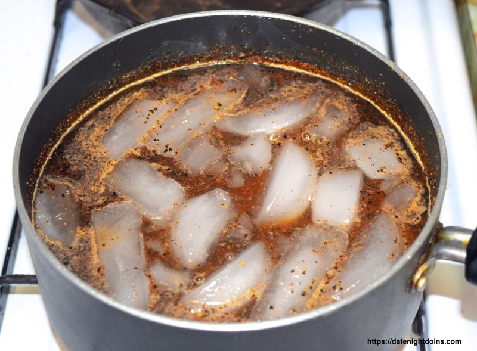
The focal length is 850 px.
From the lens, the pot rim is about 13.9 inches away.
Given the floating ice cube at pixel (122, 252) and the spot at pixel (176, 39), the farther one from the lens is the spot at pixel (176, 39).
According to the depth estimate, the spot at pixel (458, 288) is 19.0 inches from the camera.
